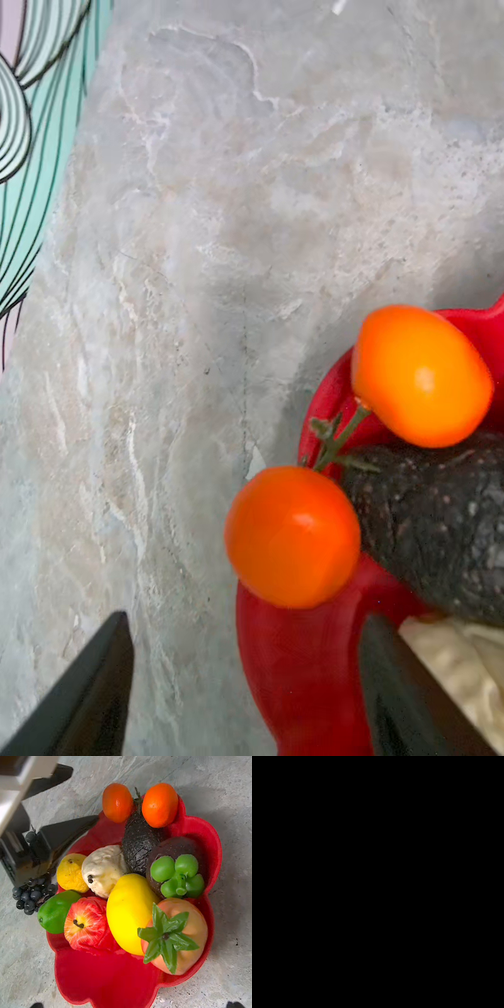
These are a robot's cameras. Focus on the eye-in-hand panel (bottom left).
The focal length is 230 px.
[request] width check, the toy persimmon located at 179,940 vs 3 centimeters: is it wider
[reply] Yep
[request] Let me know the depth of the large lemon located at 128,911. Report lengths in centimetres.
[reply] About 24.3 centimeters
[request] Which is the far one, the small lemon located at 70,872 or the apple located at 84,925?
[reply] The small lemon
